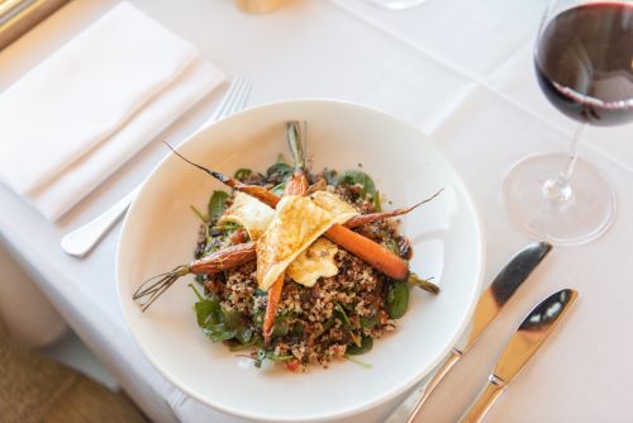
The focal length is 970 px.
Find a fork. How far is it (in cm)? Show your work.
Location: (114, 214)
Edges: (66, 252), (251, 82)
Apparent size = sqrt((251 - 66)^2 + (252 - 82)^2) = 251 px
True size ≈ 17.1 cm
Depth = focal length * true size / apparent size = 970 * 17.1 / 251 = 66.1 cm
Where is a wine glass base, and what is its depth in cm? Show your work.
Location: (556, 213)
Edges: (504, 185), (614, 215)
Apparent size = sqrt((614 - 504)^2 + (215 - 185)^2) = 114 px
True size ≈ 7.8 cm
Depth = focal length * true size / apparent size = 970 * 7.8 / 114 = 66.4 cm
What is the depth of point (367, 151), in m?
0.654
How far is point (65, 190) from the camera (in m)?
0.672
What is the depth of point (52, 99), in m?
0.707
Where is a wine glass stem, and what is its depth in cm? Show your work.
Location: (562, 179)
Edges: (553, 202), (582, 124)
Apparent size = sqrt((582 - 553)^2 + (202 - 124)^2) = 83 px
True size ≈ 5.7 cm
Depth = focal length * true size / apparent size = 970 * 5.7 / 83 = 66.6 cm
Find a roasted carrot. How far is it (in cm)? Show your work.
Location: (334, 229)
Edges: (172, 148), (405, 272)
Apparent size = sqrt((405 - 172)^2 + (272 - 148)^2) = 264 px
True size ≈ 16.0 cm
Depth = focal length * true size / apparent size = 970 * 16.0 / 264 = 58.8 cm
